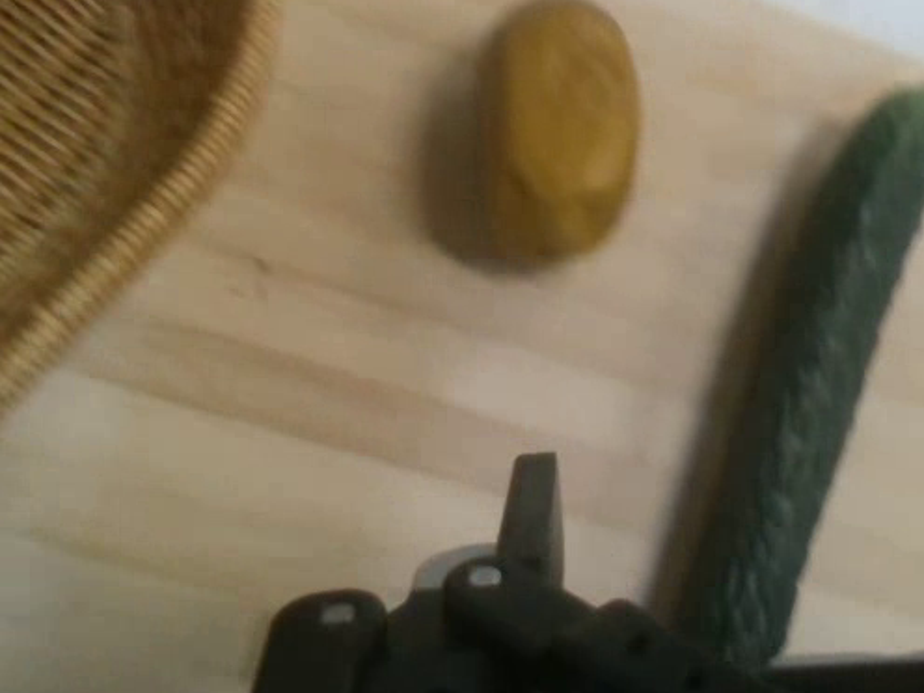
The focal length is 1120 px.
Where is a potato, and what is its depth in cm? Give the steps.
Pixel: (554, 125)
Edge pixels: (479, 134), (642, 124)
Span in the image = sqrt((642 - 479)^2 + (134 - 124)^2) = 163 px
Physical span: about 5.1 cm
Depth = focal length * physical span / span in the image = 1120 * 5.1 / 163 = 35.0 cm
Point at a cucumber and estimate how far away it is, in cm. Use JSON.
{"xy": [811, 384], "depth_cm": 35.0}
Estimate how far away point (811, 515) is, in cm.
34.4
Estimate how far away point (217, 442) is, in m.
0.333
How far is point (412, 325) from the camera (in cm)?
35.7
